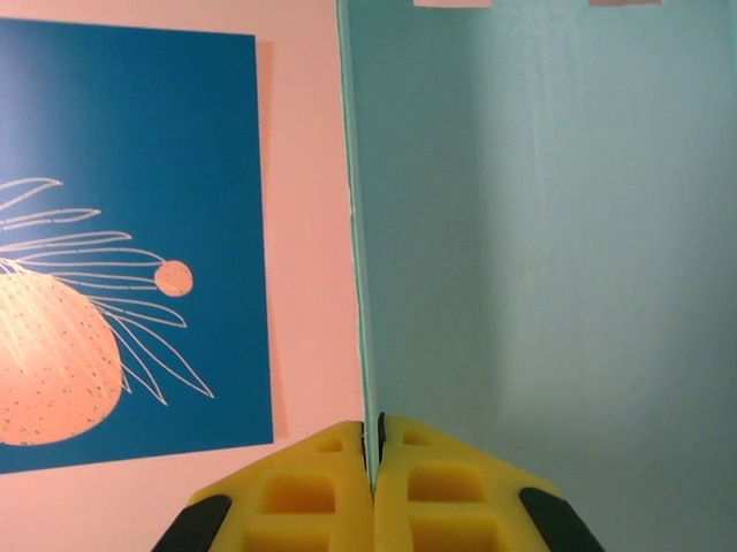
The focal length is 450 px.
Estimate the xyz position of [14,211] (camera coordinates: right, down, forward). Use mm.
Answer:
(-321, -58, 406)

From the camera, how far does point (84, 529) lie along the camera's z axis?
0.475 meters

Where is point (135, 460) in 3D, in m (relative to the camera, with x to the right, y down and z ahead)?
(-0.246, 0.195, 0.472)

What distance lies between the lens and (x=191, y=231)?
44.1 cm

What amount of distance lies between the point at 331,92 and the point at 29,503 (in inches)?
20.29

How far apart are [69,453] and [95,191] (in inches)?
10.56

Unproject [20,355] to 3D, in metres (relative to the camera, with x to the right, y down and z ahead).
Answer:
(-0.335, 0.078, 0.430)

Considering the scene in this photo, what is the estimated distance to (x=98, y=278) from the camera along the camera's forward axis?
43.1cm

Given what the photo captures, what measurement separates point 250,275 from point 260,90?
0.180 metres

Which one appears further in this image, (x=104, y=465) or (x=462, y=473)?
(x=104, y=465)

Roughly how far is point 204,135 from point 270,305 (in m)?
0.178

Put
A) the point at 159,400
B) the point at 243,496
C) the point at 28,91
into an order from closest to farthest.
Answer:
1. the point at 243,496
2. the point at 28,91
3. the point at 159,400

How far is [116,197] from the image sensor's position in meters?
0.421

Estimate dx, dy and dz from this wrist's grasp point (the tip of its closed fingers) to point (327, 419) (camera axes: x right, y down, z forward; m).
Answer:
(-0.048, 0.127, 0.414)

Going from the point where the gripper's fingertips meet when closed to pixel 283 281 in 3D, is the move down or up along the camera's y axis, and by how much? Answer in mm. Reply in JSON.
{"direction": "up", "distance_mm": 29}

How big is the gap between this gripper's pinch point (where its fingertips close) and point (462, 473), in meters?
0.025

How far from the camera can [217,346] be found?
1.534ft

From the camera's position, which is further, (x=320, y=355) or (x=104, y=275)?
(x=320, y=355)

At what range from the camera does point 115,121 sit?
40.8 centimetres

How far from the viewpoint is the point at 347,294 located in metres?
0.486

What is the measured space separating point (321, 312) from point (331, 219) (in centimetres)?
9.9

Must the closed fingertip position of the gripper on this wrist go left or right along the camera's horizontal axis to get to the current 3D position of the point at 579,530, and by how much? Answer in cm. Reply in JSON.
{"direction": "right", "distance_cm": 2.4}

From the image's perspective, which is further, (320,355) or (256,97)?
(320,355)

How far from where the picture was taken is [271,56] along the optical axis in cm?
42.4

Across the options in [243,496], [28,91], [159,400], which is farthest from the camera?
[159,400]

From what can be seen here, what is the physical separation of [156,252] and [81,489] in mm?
264

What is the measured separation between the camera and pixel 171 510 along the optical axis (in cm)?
48.9
